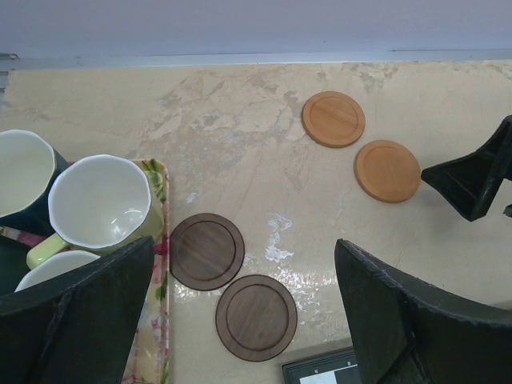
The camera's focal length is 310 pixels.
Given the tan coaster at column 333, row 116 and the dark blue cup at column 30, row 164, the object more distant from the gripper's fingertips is the tan coaster.
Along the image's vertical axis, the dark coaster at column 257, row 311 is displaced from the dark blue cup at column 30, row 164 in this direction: down.
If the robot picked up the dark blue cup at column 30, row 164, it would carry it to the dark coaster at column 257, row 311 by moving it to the right in the frame.
